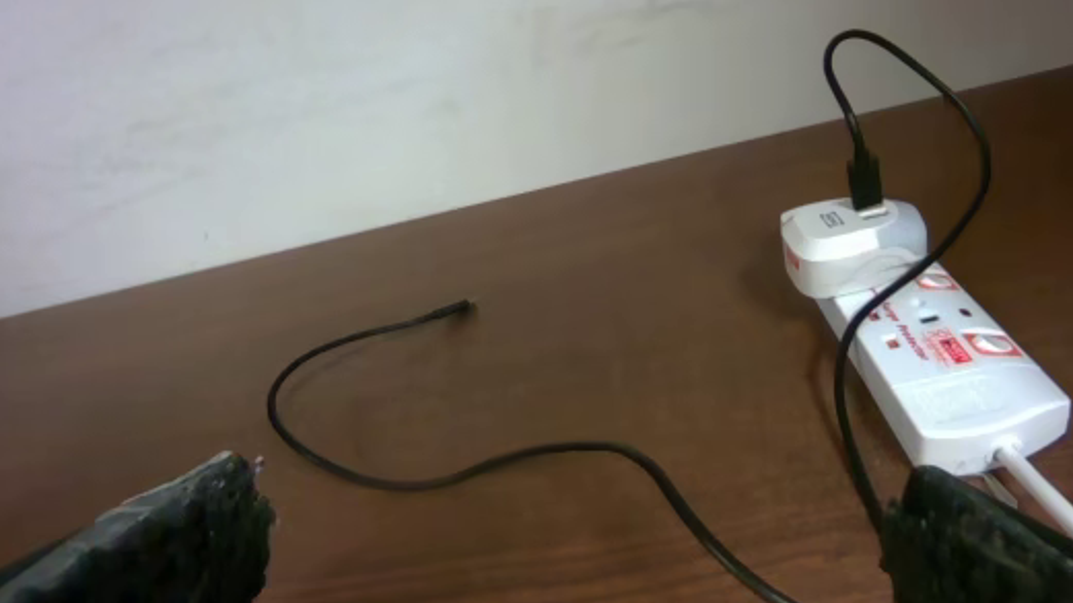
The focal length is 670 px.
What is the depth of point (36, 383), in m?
0.532
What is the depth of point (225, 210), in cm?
62.6
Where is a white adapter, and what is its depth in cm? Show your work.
Location: (851, 250)
Opposite edges: (786, 258), (924, 227)
Apparent size = √((924 − 786)² + (258 − 227)²) = 141 px
Physical size ≈ 7.1 cm
Distance from the camera = focal length × physical size / apparent size = 670 × 7.1 / 141 = 33.7 cm
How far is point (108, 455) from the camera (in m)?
0.425
